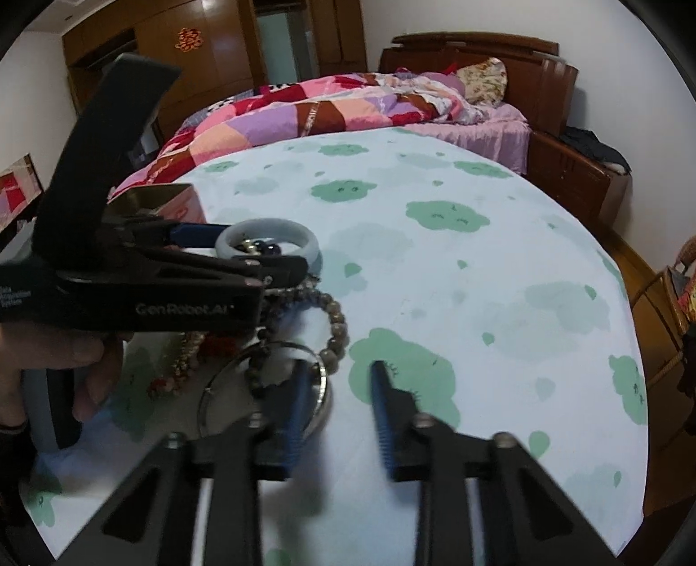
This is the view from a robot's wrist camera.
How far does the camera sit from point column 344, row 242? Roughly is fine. ~8 inches
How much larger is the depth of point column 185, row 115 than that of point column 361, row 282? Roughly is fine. ~84 inches
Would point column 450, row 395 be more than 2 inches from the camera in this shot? yes
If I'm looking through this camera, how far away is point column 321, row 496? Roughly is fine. ~3 inches
